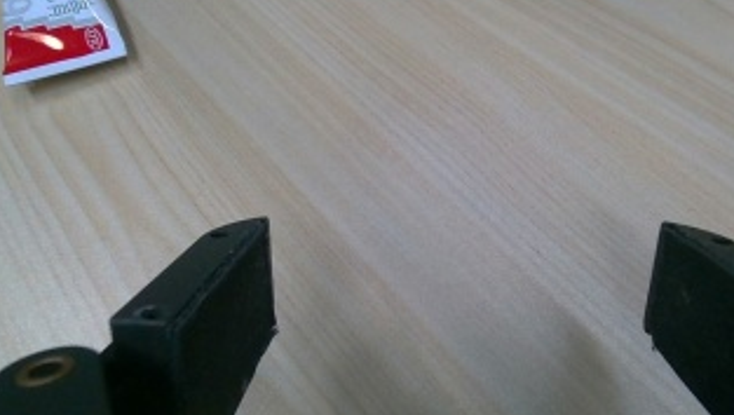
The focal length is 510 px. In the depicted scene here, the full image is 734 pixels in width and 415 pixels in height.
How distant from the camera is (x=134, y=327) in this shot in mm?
64

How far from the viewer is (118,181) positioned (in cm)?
14.6

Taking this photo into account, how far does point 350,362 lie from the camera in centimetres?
11.8

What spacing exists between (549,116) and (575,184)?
0.91 inches

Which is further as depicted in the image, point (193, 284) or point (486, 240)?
point (486, 240)

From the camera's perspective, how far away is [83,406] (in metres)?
0.056

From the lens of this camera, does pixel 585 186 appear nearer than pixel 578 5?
Yes

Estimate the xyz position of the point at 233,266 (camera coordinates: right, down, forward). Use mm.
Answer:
(-20, 9, 80)

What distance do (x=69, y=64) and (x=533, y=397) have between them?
0.160 metres

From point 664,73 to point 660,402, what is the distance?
0.097 m

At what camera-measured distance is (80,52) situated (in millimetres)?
161

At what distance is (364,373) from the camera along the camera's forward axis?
11.6 cm

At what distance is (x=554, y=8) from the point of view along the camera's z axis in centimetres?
16.4

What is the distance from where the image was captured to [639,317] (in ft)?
0.380

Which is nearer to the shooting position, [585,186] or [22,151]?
[585,186]

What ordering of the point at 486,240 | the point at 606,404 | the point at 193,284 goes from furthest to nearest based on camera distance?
the point at 486,240
the point at 606,404
the point at 193,284

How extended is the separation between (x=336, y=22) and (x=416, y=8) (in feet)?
0.088

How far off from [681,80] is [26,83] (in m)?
0.201

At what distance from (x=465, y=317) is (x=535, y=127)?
6.0cm

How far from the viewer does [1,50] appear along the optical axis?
6.87 inches

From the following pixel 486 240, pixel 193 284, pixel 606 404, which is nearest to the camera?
pixel 193 284

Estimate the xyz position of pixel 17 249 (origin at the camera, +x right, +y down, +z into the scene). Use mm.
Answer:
(-90, 11, 139)

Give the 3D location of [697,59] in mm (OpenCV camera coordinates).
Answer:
(103, -46, 149)
